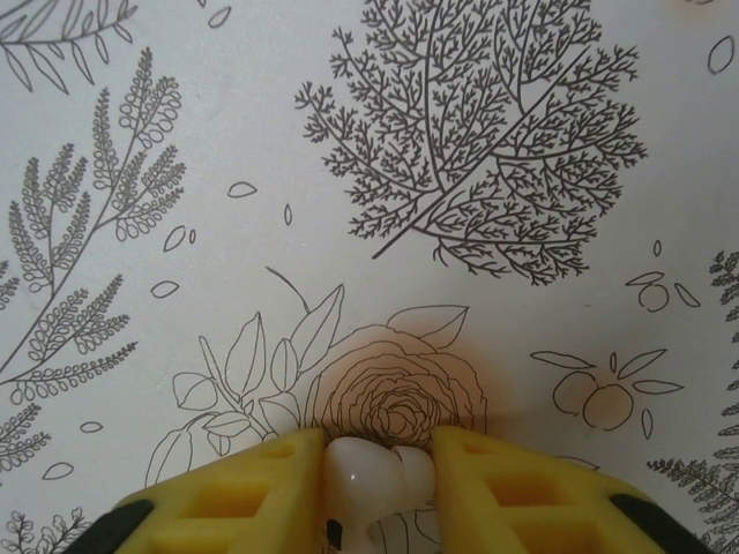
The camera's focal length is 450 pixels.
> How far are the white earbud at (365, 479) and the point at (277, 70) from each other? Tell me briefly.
About 7.6 cm apart.
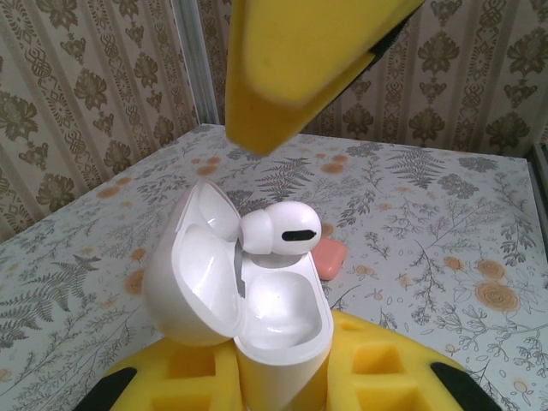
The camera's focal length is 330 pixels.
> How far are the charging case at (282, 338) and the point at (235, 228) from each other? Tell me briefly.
About 3.5 cm apart.
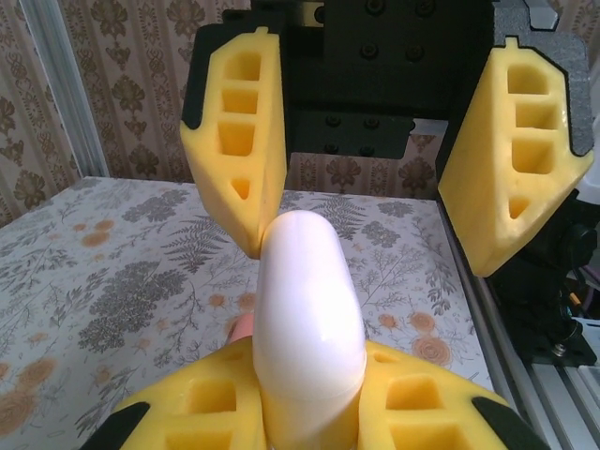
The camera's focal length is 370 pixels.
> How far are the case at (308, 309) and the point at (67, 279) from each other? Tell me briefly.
About 51.7 cm apart.
